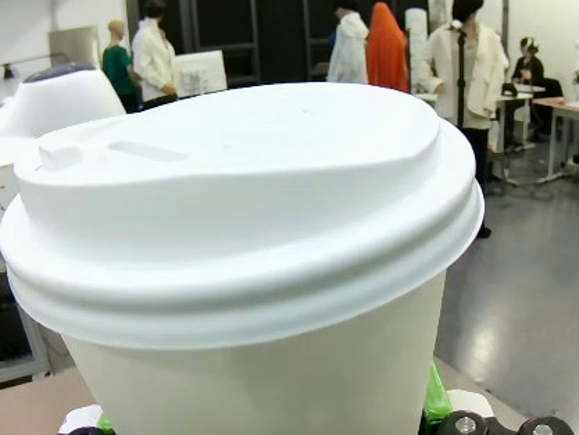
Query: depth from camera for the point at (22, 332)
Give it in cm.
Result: ~264.0 centimeters
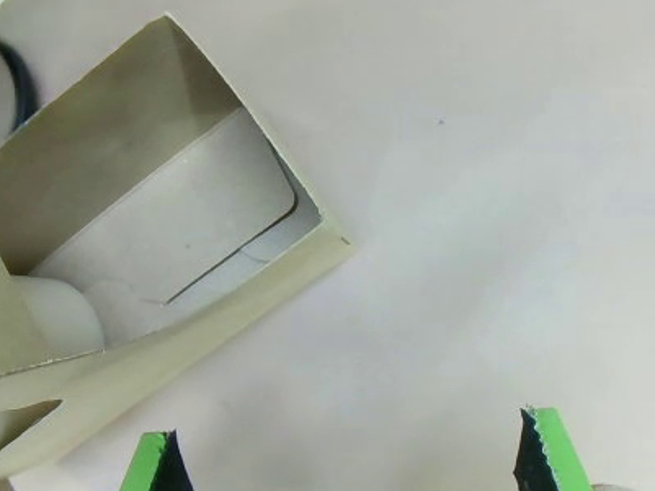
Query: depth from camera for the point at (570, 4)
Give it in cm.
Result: ~24.1 centimeters
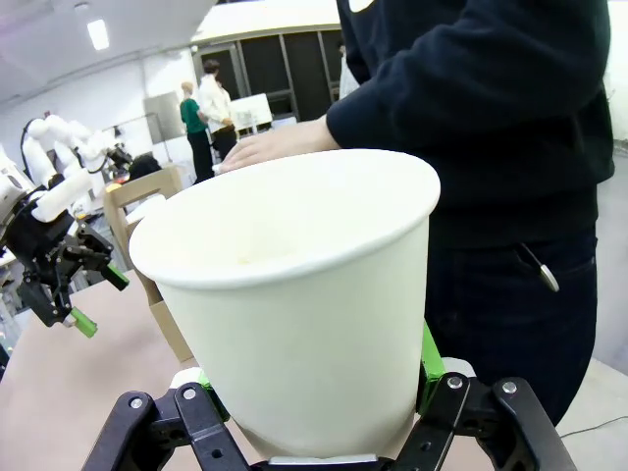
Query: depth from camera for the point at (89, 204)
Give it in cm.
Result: ~243.3 centimeters
